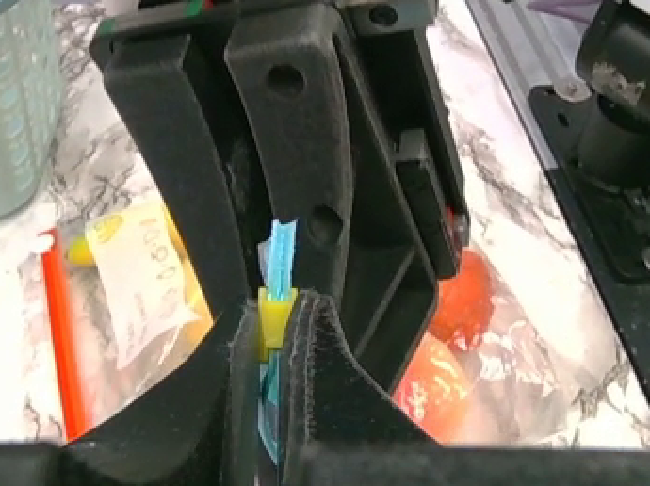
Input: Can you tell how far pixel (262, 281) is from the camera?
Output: It's about 17.5 centimetres away.
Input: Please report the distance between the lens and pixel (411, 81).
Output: About 17.4 centimetres from the camera.
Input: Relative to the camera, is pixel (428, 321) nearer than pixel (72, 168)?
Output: Yes
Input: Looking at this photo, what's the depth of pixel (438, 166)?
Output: Approximately 19.6 centimetres.
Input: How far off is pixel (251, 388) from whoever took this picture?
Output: 9.5 centimetres or so.
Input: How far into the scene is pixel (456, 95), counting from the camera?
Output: Around 61.1 centimetres.
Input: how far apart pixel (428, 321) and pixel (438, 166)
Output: About 4.4 centimetres, straight-line.
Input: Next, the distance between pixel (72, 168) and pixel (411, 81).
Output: I'd say 40.9 centimetres.
